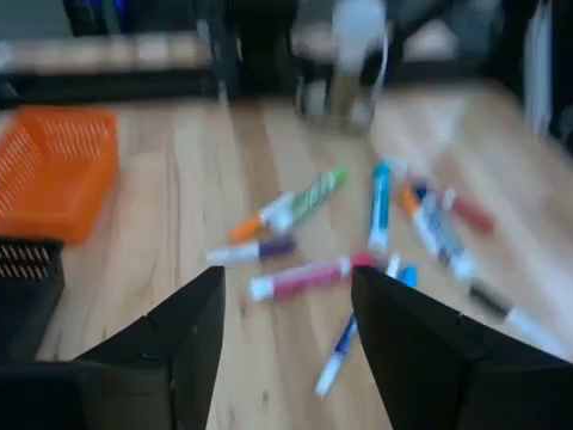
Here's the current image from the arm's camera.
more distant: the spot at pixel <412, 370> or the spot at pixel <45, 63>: spot at pixel <45, 63>
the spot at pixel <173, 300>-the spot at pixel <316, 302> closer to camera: spot at pixel <173, 300>
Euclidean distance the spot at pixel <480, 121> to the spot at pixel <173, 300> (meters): 0.56
